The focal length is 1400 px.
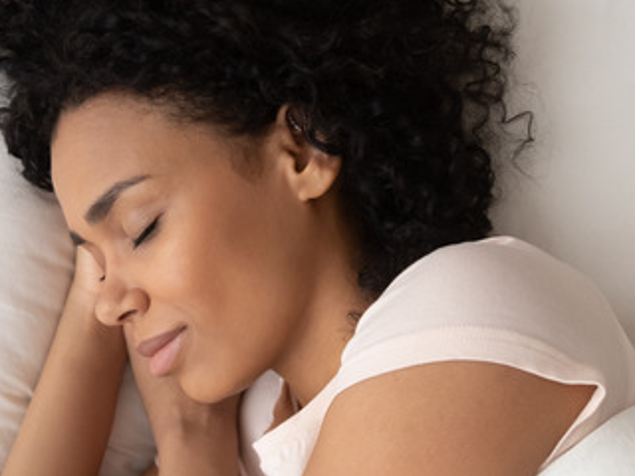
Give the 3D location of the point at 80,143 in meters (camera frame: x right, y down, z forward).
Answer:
(-0.19, -0.08, 1.18)

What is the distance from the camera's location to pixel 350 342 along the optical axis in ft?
3.68

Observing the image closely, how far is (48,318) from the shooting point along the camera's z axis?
4.49 ft

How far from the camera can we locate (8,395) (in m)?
1.36

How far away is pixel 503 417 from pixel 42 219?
0.54 metres

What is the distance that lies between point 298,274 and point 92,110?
0.22 meters

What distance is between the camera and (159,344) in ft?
3.92

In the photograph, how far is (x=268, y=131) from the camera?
120cm

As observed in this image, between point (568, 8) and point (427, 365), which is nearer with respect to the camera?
point (427, 365)

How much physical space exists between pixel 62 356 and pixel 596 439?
537 mm

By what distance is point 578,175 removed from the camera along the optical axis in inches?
52.4

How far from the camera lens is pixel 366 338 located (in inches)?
42.1

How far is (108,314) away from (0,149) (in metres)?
0.25

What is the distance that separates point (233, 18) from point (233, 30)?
0.04ft

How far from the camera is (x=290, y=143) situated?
120cm

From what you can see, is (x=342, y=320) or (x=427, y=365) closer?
(x=427, y=365)

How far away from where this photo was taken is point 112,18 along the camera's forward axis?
1196mm

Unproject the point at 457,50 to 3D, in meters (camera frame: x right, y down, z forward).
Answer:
(0.13, -0.17, 1.28)

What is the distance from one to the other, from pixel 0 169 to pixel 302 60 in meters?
0.33

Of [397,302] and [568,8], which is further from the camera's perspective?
[568,8]

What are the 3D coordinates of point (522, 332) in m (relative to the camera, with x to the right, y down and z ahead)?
(0.15, 0.07, 1.02)
